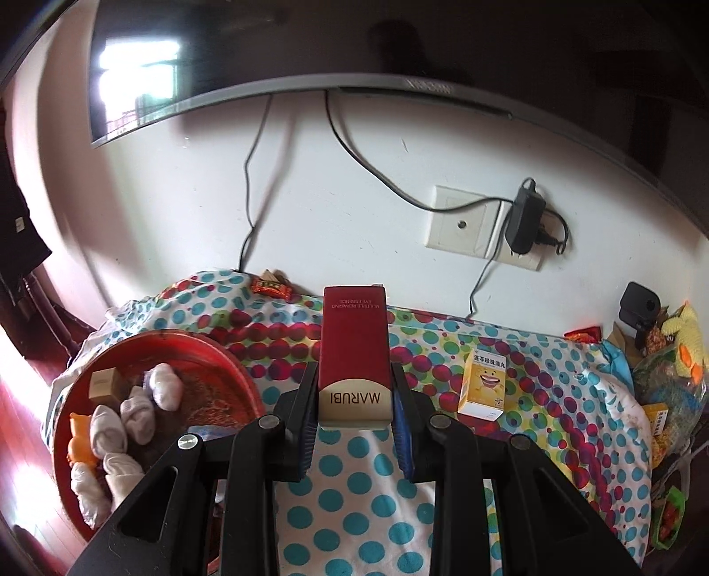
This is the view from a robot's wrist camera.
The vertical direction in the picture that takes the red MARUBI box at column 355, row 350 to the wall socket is up.
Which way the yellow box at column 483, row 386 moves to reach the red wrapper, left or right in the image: left.
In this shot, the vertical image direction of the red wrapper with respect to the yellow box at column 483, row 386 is up.
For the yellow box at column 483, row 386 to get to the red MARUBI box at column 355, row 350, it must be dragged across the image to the left.
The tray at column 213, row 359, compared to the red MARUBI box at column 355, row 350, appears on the left side in the image.
